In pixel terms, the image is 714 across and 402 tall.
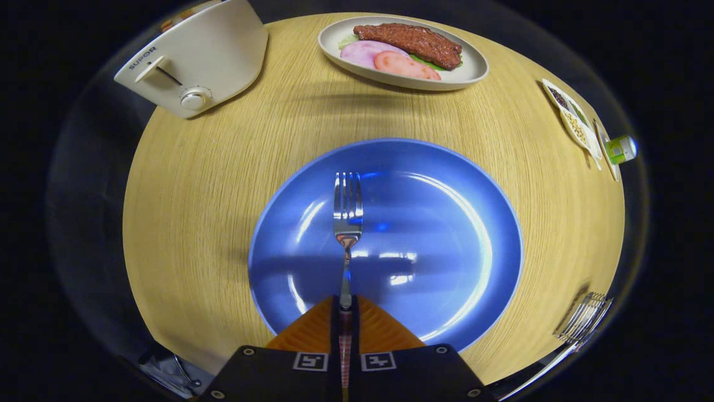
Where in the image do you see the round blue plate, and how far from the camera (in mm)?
(454, 231), 149 mm

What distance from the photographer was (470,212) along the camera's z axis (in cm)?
14.7

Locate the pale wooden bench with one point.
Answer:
(202, 187)

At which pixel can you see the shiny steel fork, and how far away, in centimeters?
(347, 214), 14.9 centimeters

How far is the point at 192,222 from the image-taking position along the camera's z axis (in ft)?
0.56

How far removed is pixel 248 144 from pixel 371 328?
20.3cm

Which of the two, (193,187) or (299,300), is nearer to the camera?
(299,300)

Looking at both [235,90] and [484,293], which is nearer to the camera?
[484,293]

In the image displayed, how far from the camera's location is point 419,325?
0.14 metres

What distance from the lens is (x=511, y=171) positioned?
16.4 cm

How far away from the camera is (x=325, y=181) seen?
147mm

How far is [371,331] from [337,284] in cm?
6.7

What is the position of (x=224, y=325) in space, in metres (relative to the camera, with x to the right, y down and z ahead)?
(-0.148, 0.158, 0.153)

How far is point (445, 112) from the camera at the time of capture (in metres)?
0.17

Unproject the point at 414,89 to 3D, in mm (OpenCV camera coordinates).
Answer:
(60, -133, 178)

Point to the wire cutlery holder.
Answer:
(584, 317)

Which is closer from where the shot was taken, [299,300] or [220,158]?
[299,300]

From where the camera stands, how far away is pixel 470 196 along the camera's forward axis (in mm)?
145

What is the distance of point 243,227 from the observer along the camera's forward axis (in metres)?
0.17

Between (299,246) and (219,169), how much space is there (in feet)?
0.41

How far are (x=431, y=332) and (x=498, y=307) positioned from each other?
0.06 meters
